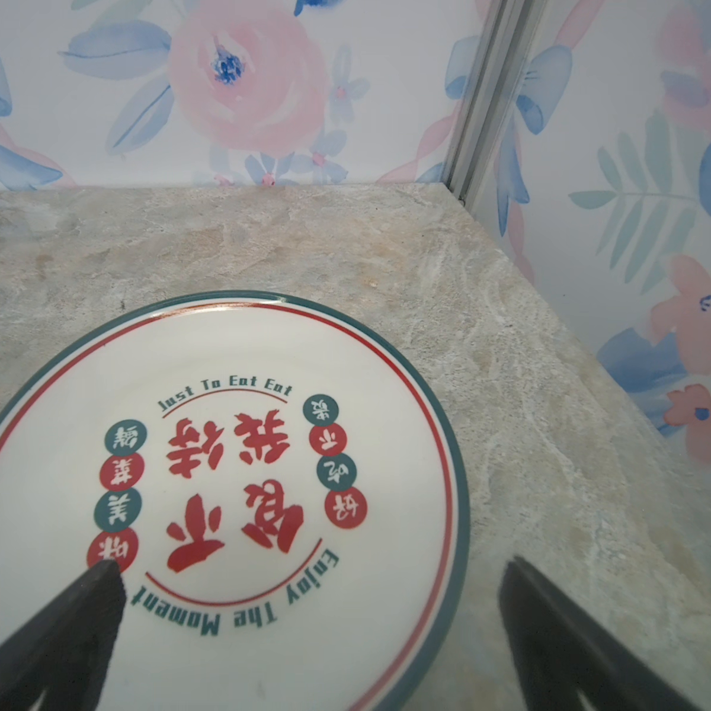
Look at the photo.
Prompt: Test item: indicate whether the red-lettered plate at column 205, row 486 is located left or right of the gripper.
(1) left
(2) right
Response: 1

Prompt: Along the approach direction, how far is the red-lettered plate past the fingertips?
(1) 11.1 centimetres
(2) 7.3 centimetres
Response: 2

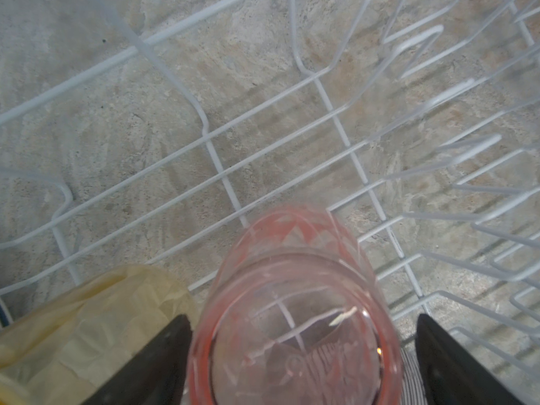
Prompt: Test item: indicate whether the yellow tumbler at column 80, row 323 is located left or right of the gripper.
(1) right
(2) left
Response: 2

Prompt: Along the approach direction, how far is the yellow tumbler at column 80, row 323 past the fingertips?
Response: 0.9 centimetres

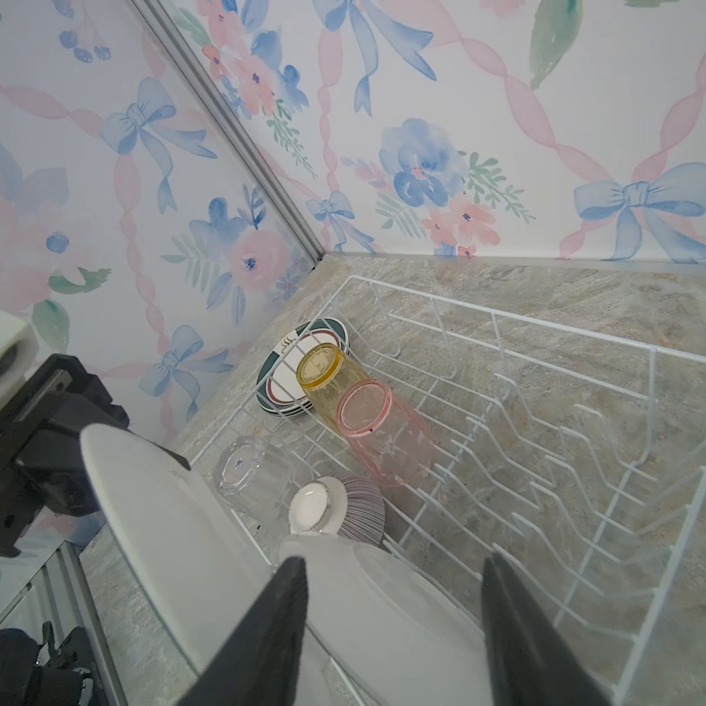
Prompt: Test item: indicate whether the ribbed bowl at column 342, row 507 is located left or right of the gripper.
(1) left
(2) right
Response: 1

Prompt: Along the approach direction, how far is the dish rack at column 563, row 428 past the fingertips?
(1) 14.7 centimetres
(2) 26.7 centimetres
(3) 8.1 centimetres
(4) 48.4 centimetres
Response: 2

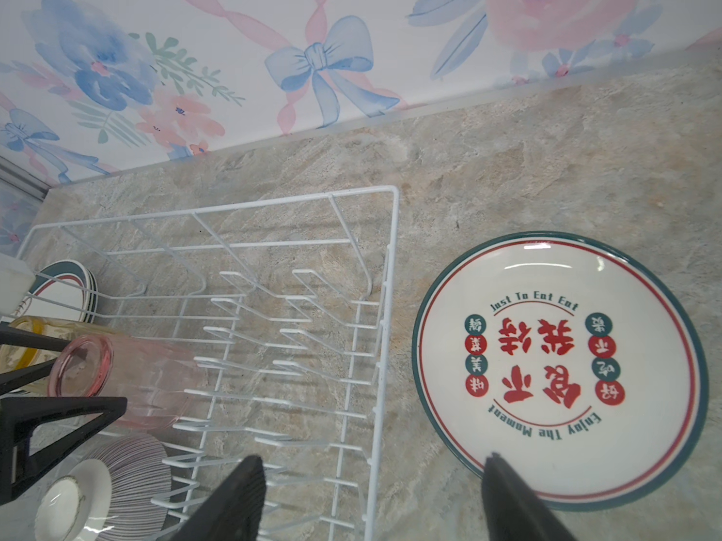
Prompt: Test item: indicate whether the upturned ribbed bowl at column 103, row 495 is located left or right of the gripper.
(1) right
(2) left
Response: 2

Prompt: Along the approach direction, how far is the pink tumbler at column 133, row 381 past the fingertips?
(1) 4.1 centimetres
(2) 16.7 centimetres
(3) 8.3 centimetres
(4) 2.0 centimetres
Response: 2

